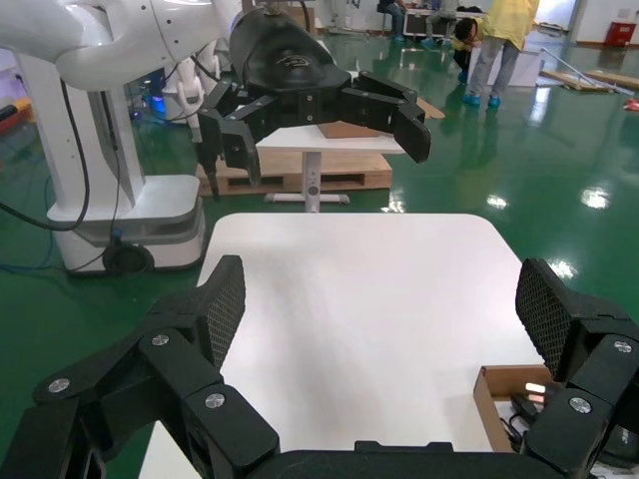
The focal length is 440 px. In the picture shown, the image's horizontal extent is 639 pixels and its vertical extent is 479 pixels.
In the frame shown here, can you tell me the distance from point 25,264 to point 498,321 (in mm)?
1999

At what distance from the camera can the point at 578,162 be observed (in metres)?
2.787

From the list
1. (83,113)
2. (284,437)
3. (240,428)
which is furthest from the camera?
(83,113)

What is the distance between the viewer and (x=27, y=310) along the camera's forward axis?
1694mm

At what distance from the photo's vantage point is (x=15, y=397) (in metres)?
1.368

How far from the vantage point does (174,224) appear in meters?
1.735

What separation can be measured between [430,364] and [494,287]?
202 millimetres

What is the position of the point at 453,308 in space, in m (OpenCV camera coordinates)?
(0.207, 0.107, 0.653)

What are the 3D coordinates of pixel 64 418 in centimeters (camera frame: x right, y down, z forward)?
(-4.6, 3.3, 8.3)

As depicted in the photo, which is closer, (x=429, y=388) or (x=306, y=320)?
(x=429, y=388)

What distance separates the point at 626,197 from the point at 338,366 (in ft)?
8.353

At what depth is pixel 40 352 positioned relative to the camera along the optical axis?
4.958ft

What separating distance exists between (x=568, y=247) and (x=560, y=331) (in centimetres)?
220.5

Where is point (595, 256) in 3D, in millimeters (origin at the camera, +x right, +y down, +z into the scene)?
(1299, 82, 1935)

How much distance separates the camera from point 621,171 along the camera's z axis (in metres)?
2.667

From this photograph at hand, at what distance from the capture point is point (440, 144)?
3130 mm

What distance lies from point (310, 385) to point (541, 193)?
2.366 metres

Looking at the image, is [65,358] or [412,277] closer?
[412,277]

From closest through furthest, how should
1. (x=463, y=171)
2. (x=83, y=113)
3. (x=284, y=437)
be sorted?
(x=284, y=437) → (x=83, y=113) → (x=463, y=171)

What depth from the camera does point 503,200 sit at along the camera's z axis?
2.403 meters

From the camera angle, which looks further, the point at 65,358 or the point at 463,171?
the point at 463,171

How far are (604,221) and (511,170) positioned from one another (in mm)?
703

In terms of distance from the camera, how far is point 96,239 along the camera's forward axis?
1718mm
